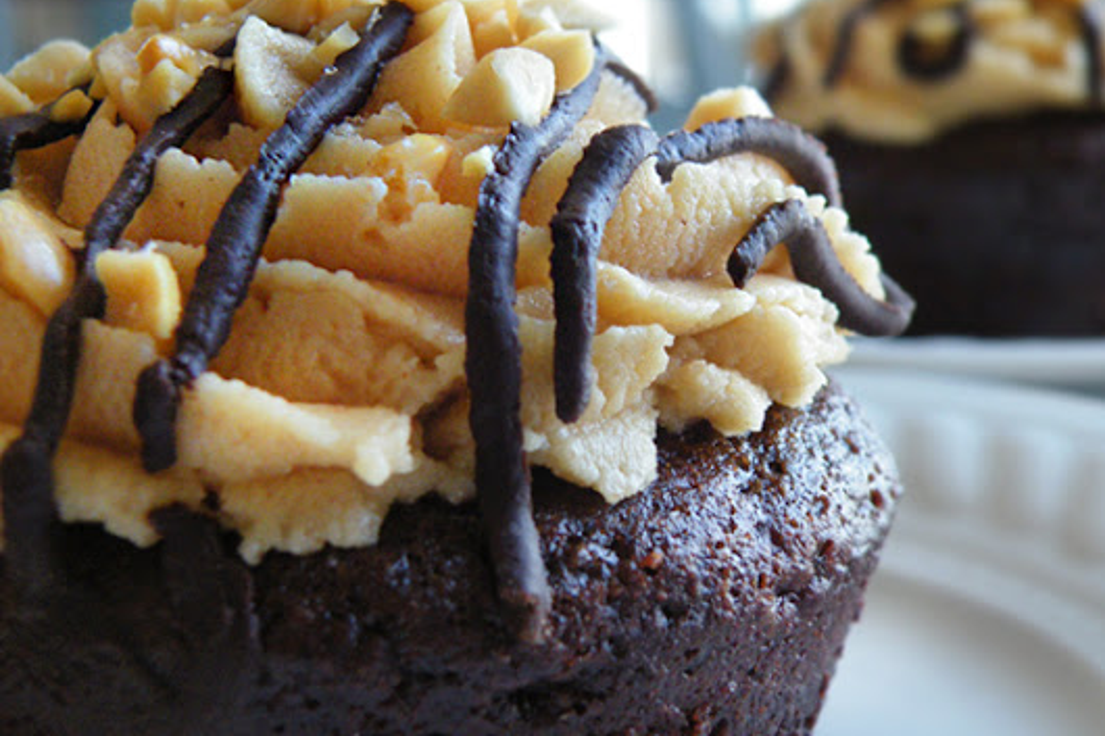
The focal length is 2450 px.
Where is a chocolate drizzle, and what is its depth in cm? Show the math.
Location: (505, 359)
Opposite edges: (518, 121), (518, 630)
Span in the image = 630 - 121 = 509 px
Physical span: about 4.2 cm
Distance = focal length * physical span / span in the image = 2450 * 4.2 / 509 = 20.2 cm
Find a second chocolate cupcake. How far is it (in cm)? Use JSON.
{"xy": [1047, 107], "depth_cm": 32.2}
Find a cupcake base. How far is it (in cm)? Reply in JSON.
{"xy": [1076, 217], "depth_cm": 32.5}
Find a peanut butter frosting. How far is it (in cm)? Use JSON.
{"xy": [1020, 15], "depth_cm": 32.3}
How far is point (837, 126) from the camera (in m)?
0.328
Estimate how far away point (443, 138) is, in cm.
21.2
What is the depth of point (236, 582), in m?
0.201
